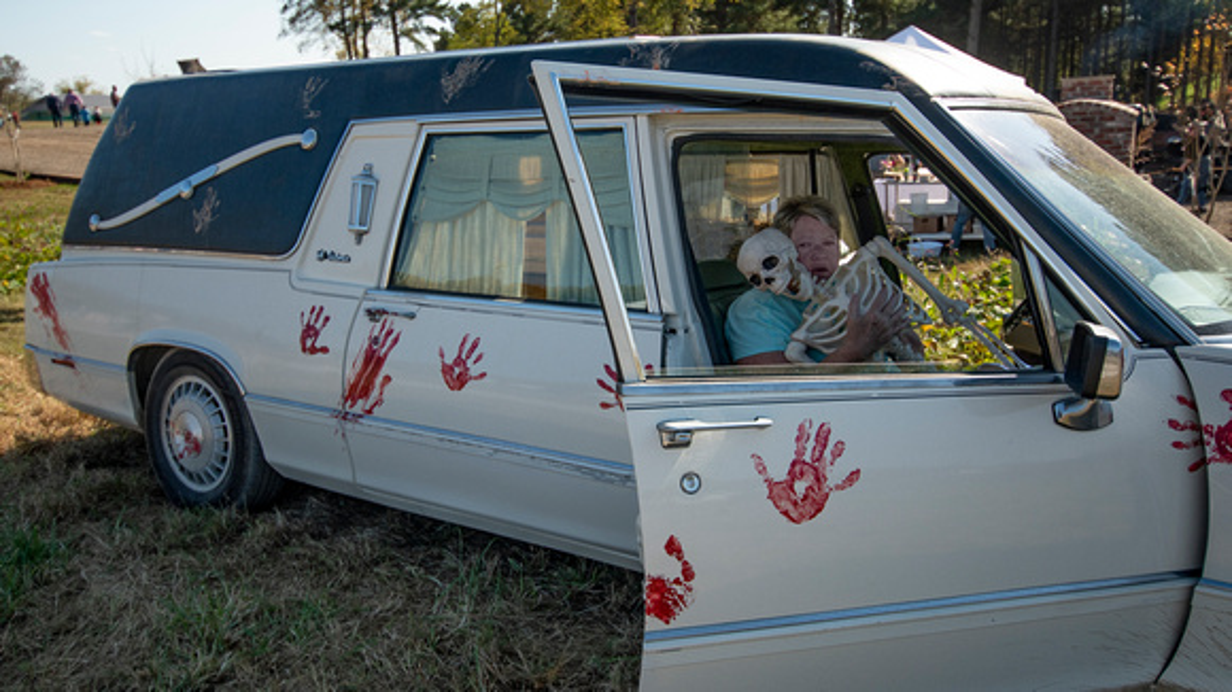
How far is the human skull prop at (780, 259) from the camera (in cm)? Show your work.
Edge pixels: (764, 227), (806, 301)
Actual size ≈ 25.3 cm
Size in the image = √((806 - 764)² + (301 - 227)²) = 85 px
Focal length ≈ 1040 px
Distance from the camera = focal length × actual size / size in the image = 1040 × 25.3 / 85 = 309.6 cm
